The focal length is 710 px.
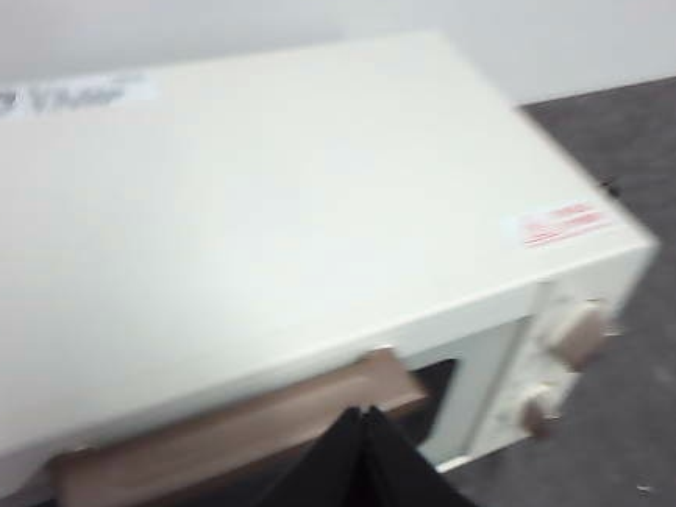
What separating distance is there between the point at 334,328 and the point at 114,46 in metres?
0.377

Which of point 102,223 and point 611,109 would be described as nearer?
point 102,223

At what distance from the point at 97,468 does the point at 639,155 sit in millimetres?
663

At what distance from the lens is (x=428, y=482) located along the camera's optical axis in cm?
9.6

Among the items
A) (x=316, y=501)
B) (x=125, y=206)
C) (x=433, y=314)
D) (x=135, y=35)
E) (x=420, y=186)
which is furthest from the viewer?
(x=135, y=35)

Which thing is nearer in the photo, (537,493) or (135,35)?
(537,493)

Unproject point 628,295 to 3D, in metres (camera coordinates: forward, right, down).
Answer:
(0.593, 0.246, 0.036)

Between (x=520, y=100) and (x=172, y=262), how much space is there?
0.588 metres

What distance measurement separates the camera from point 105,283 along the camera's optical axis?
278 millimetres

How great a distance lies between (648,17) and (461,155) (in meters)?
0.535

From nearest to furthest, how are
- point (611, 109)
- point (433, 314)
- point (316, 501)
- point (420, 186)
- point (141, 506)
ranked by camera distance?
point (316, 501)
point (141, 506)
point (433, 314)
point (420, 186)
point (611, 109)

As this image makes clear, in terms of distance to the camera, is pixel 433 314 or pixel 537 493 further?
pixel 537 493

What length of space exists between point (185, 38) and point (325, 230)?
0.325 meters

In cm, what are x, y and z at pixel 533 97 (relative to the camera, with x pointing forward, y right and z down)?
(78.9, 21.6, -17.3)

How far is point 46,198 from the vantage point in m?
0.308

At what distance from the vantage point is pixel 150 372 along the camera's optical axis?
0.824 feet

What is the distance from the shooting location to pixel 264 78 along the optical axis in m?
0.392

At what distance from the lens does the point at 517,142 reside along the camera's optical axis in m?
0.373

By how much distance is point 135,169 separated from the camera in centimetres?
32.8

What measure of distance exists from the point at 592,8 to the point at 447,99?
421mm

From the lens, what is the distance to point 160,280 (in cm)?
28.2

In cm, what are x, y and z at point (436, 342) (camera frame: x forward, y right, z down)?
(30.2, 4.2, 3.8)

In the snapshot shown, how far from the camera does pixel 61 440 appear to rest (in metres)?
0.234
